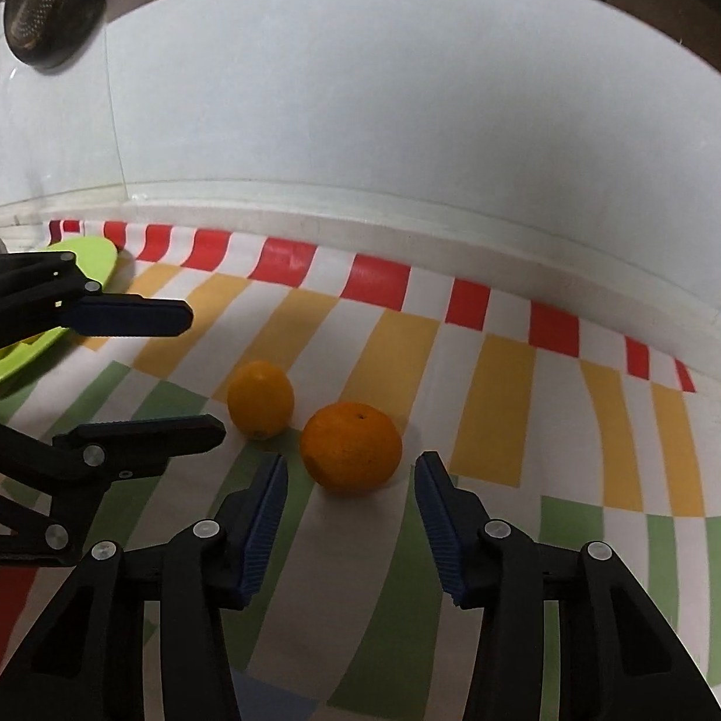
**If I pad the canvas so the green plate seen at [98, 253] ends up centred, which side needs no padding, left or right?
A: left B: right**
B

**After turning this image 90 degrees to the left, is the green plate seen at [98, 253] in the top or bottom half?
A: bottom B: top**
A

